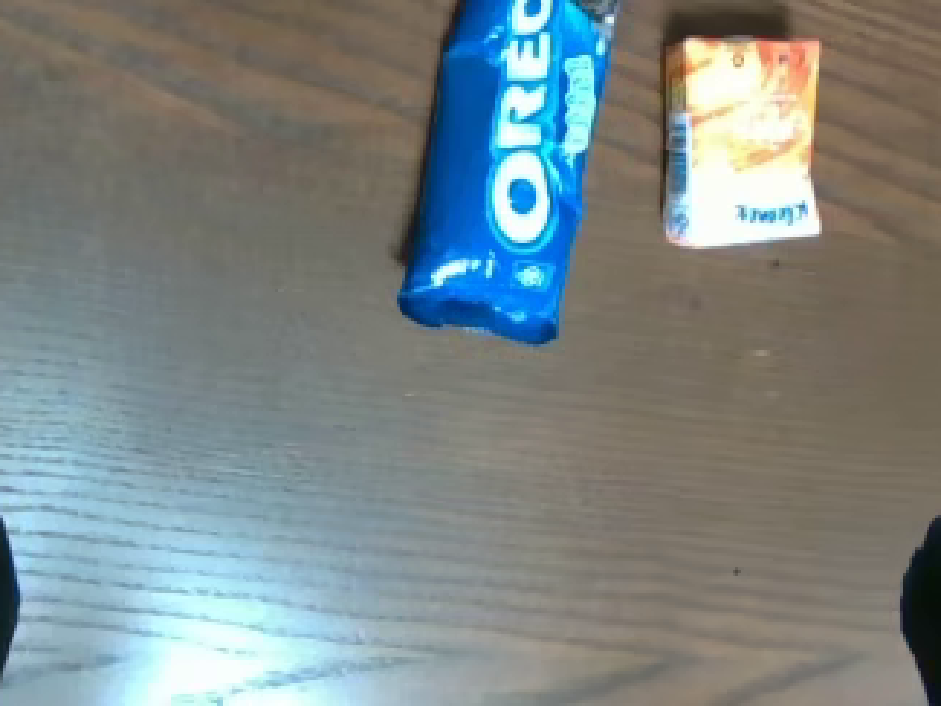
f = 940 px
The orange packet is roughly 5.1 centimeters across.
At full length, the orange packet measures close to 7.2 centimeters.
